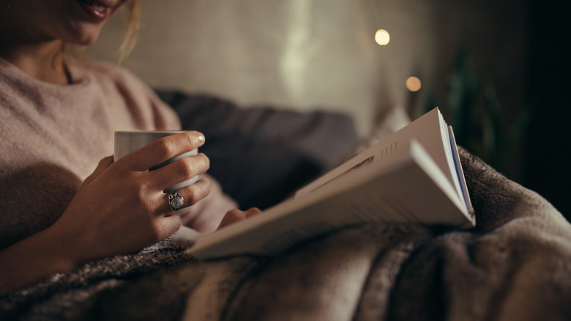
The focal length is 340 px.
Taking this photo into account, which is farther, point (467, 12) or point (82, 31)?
point (467, 12)

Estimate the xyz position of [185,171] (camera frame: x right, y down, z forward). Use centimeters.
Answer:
(-13, 1, 43)

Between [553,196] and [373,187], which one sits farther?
[553,196]

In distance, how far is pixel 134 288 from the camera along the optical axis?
1.09 ft

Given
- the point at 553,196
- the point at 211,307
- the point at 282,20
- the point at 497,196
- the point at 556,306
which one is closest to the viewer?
the point at 556,306

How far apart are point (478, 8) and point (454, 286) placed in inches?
91.2

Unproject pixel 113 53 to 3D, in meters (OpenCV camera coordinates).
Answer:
(-0.61, -0.38, 1.20)

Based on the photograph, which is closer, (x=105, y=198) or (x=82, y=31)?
(x=105, y=198)

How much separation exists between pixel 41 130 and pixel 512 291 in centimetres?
66

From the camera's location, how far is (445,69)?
2.06 metres

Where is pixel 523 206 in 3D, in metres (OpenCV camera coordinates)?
(0.25, 0.05, 0.35)

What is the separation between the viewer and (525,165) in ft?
7.15

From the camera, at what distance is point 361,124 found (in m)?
1.90

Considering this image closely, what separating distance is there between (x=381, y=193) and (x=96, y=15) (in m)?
0.60

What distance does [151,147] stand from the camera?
1.36ft

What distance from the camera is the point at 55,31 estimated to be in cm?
58

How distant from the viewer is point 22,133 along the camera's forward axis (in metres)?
0.52

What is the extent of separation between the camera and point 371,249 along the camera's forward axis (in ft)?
1.05

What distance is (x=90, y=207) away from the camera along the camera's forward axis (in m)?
0.41

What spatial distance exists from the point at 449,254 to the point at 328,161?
880 millimetres

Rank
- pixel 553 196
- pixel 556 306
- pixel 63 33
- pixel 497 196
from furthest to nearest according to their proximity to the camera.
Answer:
pixel 553 196, pixel 63 33, pixel 497 196, pixel 556 306

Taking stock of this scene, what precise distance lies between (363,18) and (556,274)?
5.90 ft

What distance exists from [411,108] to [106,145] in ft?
5.90
